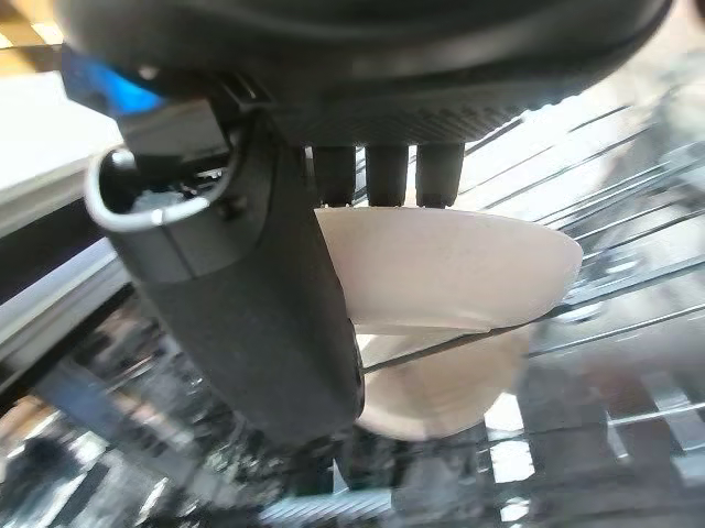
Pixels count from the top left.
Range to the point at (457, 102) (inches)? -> 2.2
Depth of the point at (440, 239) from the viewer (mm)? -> 105
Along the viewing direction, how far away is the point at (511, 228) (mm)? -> 110
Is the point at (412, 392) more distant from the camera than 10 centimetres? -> Yes.
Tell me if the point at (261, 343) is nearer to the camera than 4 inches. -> Yes.
